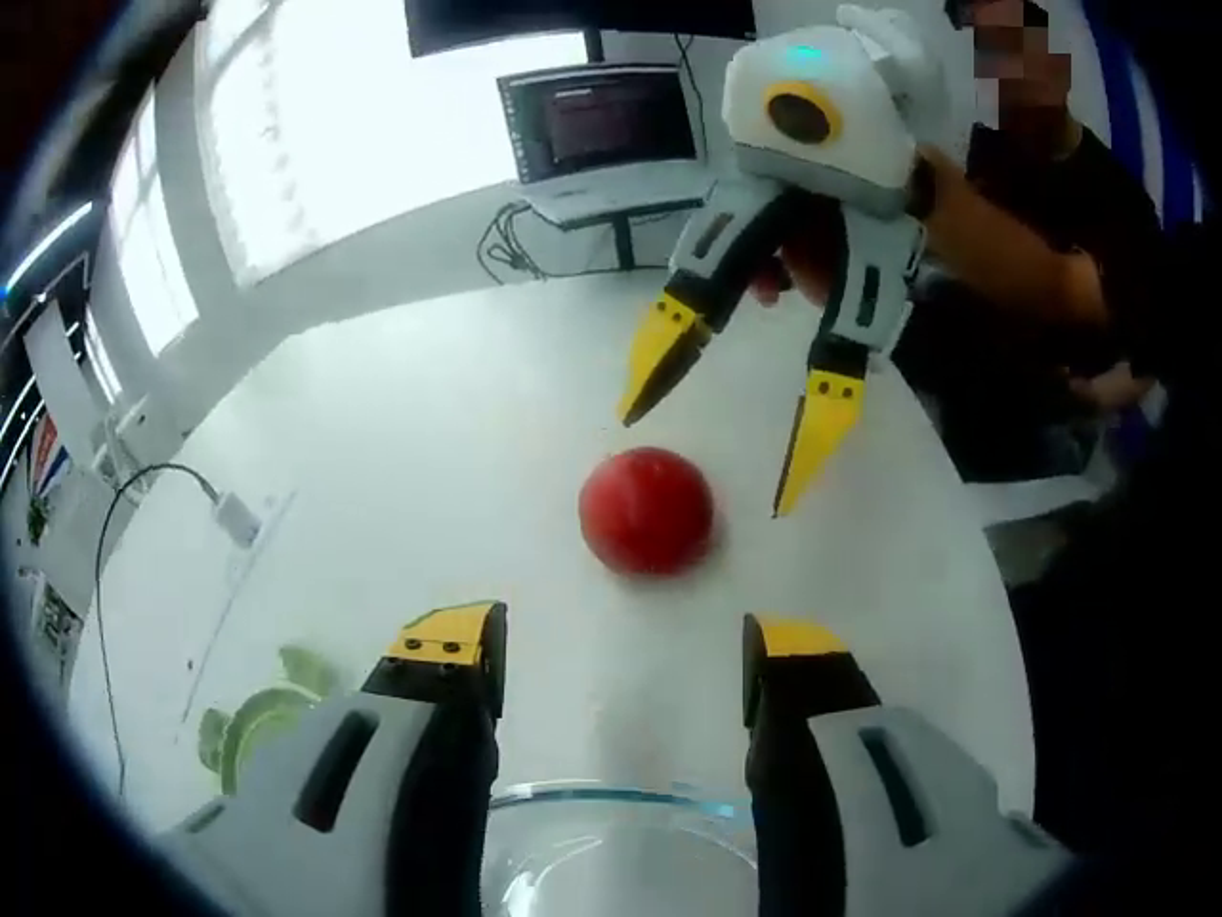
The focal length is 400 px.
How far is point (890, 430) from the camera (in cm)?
27.0
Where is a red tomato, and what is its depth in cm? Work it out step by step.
Position in the image: (646, 501)
Opposite edges: (579, 511), (713, 511)
Size in pixels = 713 - 579 = 134 px
True size ≈ 6.8 cm
Depth = focal length × true size / size in pixels = 400 × 6.8 / 134 = 20.3 cm
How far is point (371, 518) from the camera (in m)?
0.27
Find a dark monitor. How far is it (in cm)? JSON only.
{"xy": [596, 115], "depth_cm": 55.2}
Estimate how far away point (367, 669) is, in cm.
17.6
